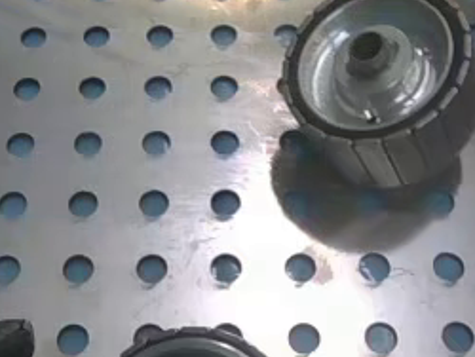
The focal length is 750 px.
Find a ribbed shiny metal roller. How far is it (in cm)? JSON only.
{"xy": [377, 80], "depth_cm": 14.1}
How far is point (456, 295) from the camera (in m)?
0.14
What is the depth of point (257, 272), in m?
0.15
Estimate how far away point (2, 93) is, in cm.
16.8
